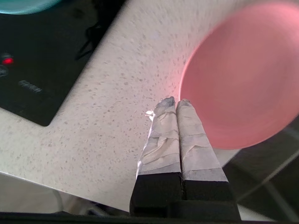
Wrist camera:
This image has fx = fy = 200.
In this image, the plate at pixel (253,77) is behind the black hob at pixel (16,56) by roughly 6.4 centimeters.
A straight line from the black hob at pixel (16,56) to the plate at pixel (253,77) would be 29.7 centimeters long.
The depth of the spot at (284,59) is 27.5 centimeters.
Seen from the camera, the spot at (131,99) lies at a depth of 26.8 centimeters.
Measured from the camera, the farther of the spot at (48,29) and the spot at (55,158) is the spot at (55,158).
